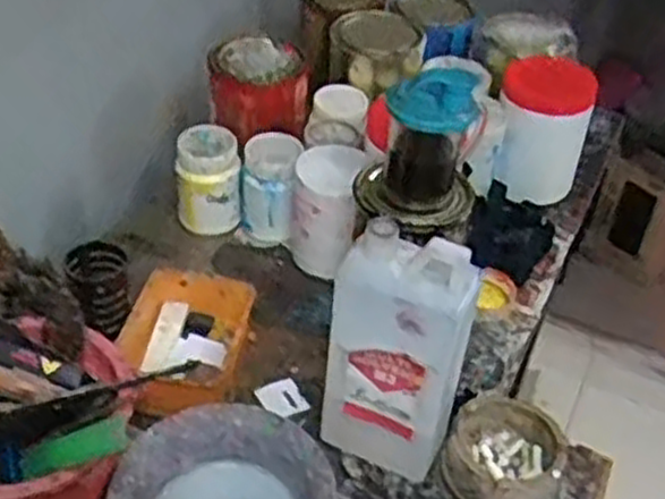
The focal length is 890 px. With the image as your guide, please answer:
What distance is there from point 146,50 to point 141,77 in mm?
32

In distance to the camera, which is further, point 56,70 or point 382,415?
point 56,70

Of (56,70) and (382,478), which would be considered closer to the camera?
(382,478)

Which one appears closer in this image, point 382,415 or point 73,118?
point 382,415

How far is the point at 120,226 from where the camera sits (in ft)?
3.206

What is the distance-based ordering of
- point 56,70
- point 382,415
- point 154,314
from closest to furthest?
1. point 382,415
2. point 154,314
3. point 56,70

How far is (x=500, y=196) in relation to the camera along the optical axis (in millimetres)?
975

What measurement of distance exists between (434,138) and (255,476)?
30.3 cm

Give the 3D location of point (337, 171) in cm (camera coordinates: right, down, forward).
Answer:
(0.4, -7.6, 87.5)

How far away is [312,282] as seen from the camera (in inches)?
36.40

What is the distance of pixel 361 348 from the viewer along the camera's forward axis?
0.657 m

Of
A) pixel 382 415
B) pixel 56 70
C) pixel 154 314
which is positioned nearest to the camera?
pixel 382 415

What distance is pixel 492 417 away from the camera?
735 mm

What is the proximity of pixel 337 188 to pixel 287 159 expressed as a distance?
0.060m

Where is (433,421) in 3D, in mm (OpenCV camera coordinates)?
(76, 130, 673)

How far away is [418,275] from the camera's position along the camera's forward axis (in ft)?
2.041

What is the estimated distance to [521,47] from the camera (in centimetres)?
100.6

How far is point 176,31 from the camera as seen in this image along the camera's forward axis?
3.624 ft

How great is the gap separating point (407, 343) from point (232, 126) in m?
0.413

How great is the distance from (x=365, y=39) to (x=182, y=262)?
0.320 meters

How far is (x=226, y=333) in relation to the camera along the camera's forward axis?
835mm

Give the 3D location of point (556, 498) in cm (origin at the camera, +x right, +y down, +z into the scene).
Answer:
(18.1, 20.1, 71.7)

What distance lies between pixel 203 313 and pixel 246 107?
23.3 cm
